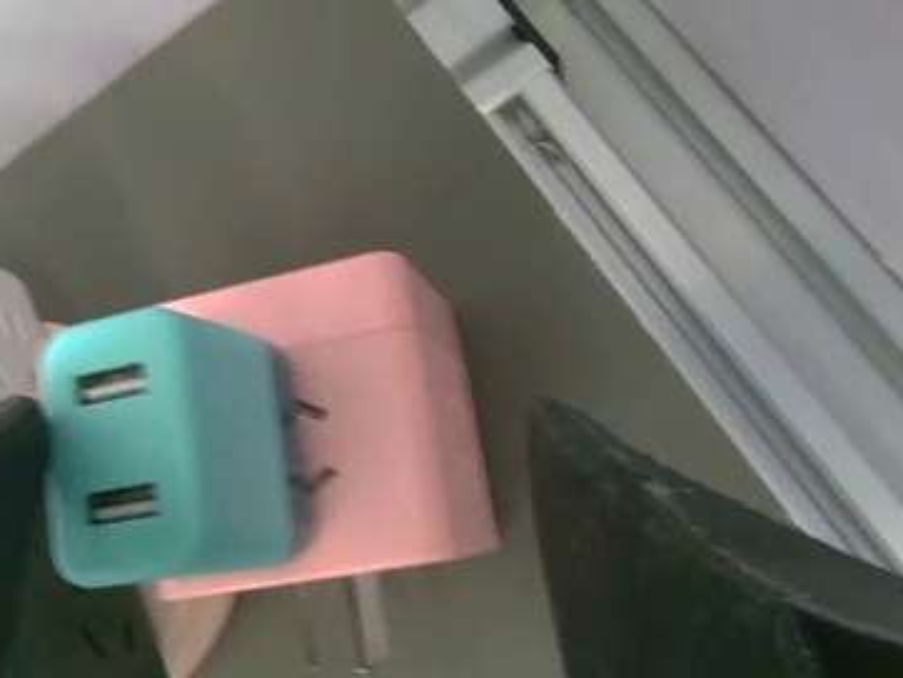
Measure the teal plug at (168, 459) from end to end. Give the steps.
Actual span ~ 3.8 cm
Edge pixels: (157, 310), (178, 573)
Apparent span = sqrt((178 - 157)**2 + (573 - 310)**2) = 264 px
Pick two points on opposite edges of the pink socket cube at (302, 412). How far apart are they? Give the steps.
Actual span ~ 5.7 cm
Edge pixels: (279, 274), (330, 577)
Apparent span = sqrt((330 - 279)**2 + (577 - 274)**2) = 307 px
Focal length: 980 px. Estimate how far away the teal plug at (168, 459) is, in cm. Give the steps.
Distance from the camera = focal length * actual span / apparent span = 980 * 3.8 / 264 = 14.1 cm
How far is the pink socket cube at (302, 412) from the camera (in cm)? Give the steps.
Distance from the camera = focal length * actual span / apparent span = 980 * 5.7 / 307 = 18.2 cm
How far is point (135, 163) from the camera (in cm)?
27.8
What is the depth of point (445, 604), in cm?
22.6
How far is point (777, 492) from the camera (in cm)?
21.0
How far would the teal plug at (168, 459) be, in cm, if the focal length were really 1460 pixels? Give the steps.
Distance from the camera = focal length * actual span / apparent span = 1460 * 3.8 / 264 = 21.0 cm
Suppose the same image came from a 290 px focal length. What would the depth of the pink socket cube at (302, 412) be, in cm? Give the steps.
Distance from the camera = focal length * actual span / apparent span = 290 * 5.7 / 307 = 5.4 cm
